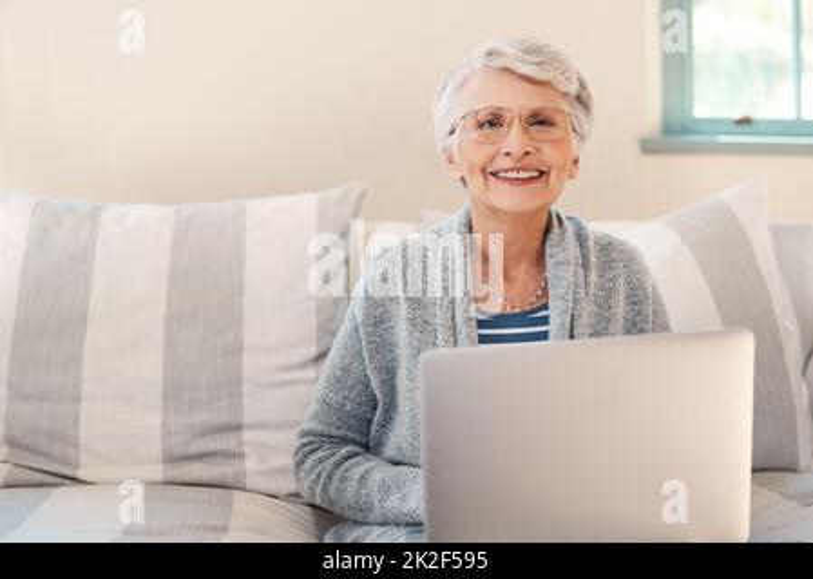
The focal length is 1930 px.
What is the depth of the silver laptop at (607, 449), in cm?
187.9
